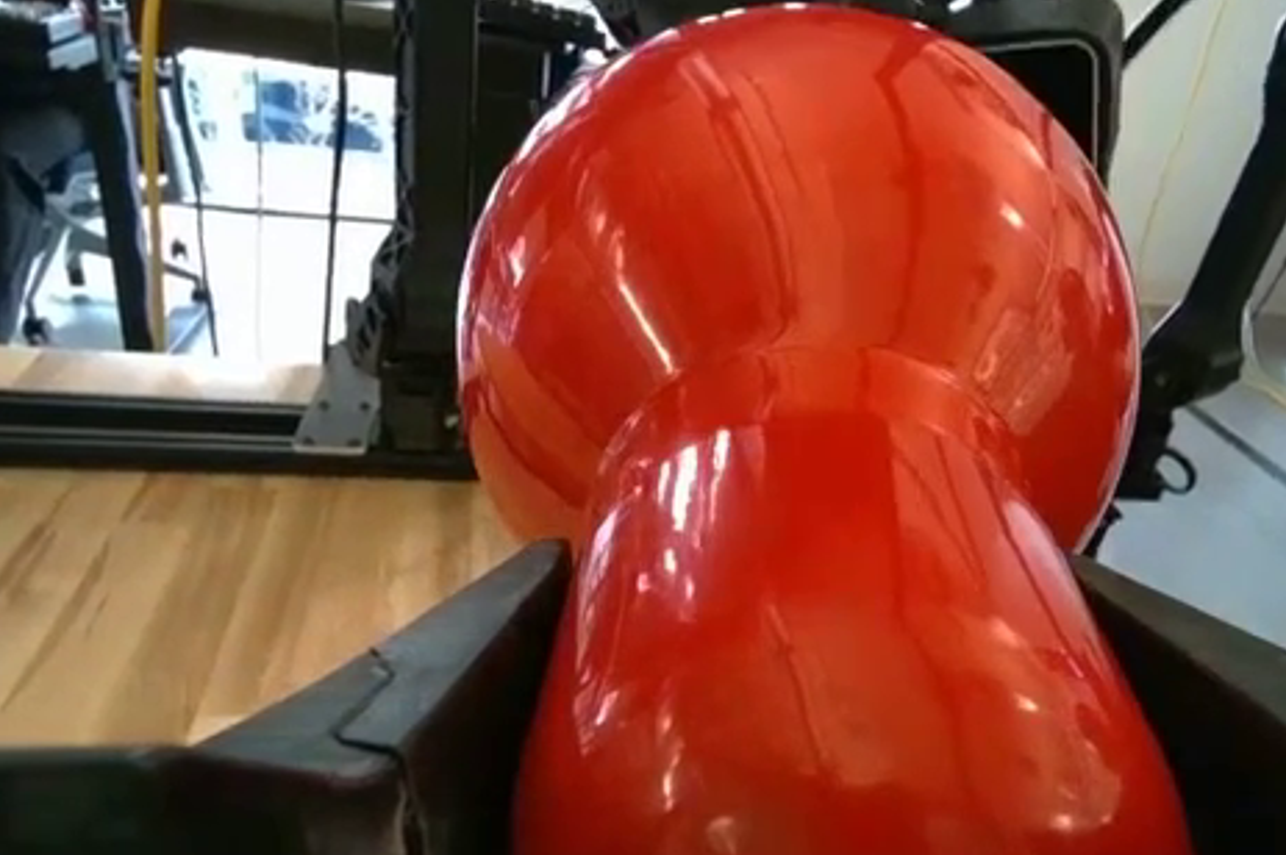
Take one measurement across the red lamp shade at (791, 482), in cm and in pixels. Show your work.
Physical size ≈ 8.2 cm
Edges: (504, 510), (1120, 451)
Apparent size = √((1120 − 504)² + (510 − 451)²) = 619 px
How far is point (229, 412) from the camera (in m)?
0.672
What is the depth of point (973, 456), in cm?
8.9
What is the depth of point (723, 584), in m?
0.072
